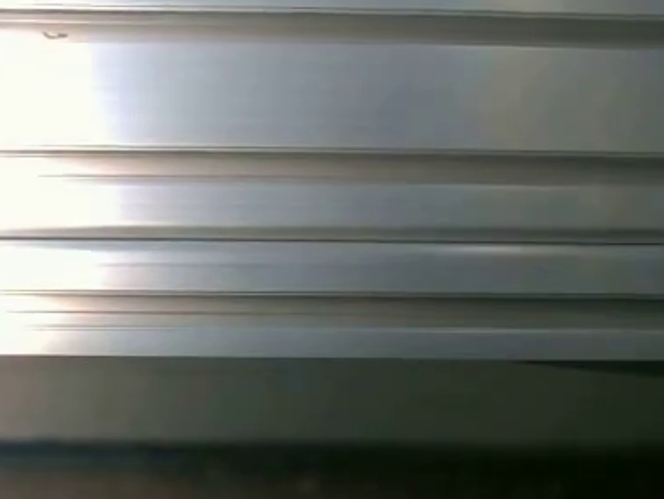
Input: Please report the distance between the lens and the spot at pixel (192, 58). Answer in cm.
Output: 21.7 centimetres.
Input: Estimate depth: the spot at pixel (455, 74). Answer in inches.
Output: Depth: 8.4 inches.
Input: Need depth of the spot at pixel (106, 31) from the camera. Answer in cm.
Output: 21.8 centimetres, roughly.
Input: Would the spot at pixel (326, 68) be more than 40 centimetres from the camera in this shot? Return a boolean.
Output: False
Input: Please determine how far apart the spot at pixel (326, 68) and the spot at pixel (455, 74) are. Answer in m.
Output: About 0.038 metres.
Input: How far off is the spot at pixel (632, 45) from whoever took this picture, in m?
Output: The camera is 0.207 metres from the spot at pixel (632, 45).
